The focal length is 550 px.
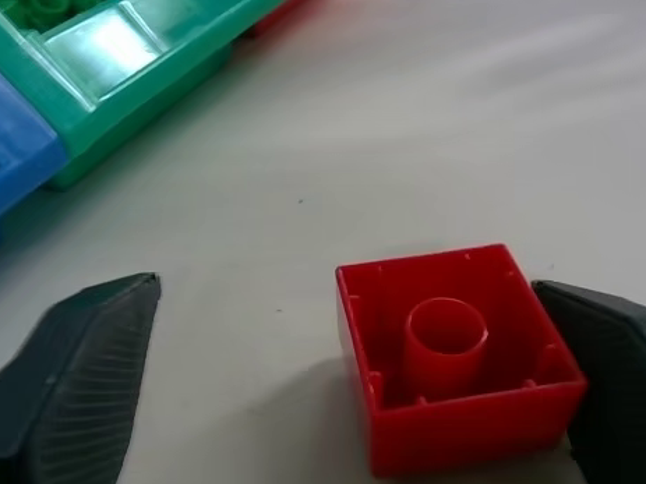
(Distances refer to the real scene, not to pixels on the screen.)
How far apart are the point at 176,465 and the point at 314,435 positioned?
2.4 cm

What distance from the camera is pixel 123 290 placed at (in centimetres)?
8.8

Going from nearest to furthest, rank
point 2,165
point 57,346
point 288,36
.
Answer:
point 57,346 → point 2,165 → point 288,36

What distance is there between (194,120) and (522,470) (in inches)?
5.75

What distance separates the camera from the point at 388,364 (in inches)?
3.81

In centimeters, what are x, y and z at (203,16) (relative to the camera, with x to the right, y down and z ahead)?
(-3.7, -7.0, 17.0)

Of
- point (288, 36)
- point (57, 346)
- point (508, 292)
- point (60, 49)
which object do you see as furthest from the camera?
point (288, 36)

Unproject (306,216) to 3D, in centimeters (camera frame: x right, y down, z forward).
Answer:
(-0.4, -0.6, 14.0)

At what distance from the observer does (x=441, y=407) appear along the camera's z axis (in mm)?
72

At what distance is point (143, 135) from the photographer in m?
0.179

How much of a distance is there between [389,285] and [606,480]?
0.043 meters

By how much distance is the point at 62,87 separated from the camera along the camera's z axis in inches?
5.02

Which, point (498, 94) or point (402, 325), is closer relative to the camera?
point (402, 325)

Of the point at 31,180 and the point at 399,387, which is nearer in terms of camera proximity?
the point at 399,387

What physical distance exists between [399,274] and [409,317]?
0.036 ft

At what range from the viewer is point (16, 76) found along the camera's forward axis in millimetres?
121

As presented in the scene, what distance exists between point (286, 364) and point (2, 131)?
0.077 m

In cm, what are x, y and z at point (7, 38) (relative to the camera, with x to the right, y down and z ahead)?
(-7.1, -4.6, 12.2)

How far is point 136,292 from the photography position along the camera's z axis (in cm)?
9.2

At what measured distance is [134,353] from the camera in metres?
0.090

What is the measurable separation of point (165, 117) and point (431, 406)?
149mm

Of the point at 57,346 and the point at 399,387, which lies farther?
the point at 399,387

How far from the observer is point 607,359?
0.249 ft
